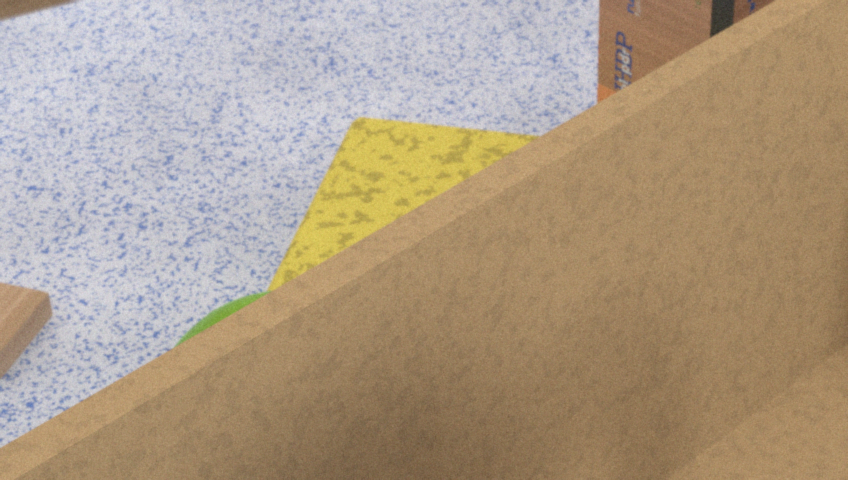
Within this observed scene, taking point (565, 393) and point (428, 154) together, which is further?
point (428, 154)

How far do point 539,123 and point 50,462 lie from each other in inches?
12.74

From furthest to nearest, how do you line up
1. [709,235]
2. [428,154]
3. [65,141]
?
[65,141] > [428,154] > [709,235]

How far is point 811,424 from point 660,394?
0.057 metres

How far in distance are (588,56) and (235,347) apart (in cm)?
33.2

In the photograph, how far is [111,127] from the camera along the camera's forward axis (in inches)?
25.24

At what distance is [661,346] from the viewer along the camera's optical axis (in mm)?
465

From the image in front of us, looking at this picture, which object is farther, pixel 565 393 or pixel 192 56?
pixel 192 56

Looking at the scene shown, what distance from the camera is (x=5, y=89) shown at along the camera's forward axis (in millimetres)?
663

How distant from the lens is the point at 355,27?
0.688 meters

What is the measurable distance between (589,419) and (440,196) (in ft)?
0.286

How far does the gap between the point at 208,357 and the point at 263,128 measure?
0.288 meters

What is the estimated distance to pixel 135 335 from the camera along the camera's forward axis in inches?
21.80

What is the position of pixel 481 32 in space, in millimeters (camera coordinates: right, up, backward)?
(20, 72, -682)

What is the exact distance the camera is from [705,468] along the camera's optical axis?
498 mm

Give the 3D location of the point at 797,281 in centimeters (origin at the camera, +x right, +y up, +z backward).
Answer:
(9.5, -1.1, -50.0)

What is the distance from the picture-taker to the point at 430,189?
542mm

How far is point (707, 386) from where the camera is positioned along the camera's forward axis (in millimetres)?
490

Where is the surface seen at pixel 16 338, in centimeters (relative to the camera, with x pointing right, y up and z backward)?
(-11.2, -2.7, -54.1)

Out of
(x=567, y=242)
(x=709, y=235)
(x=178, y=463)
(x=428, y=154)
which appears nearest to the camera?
(x=178, y=463)

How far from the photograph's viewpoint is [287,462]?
38.3 centimetres

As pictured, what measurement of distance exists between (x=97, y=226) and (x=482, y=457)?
0.206m
